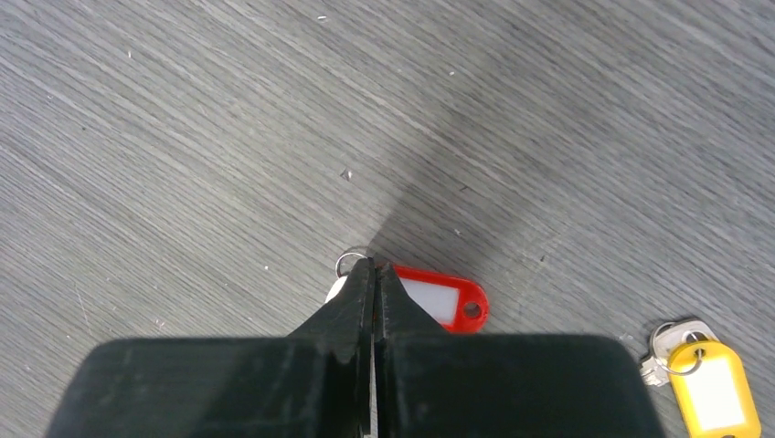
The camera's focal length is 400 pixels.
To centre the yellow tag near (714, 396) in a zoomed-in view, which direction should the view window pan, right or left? Right
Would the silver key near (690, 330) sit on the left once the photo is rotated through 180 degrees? Yes
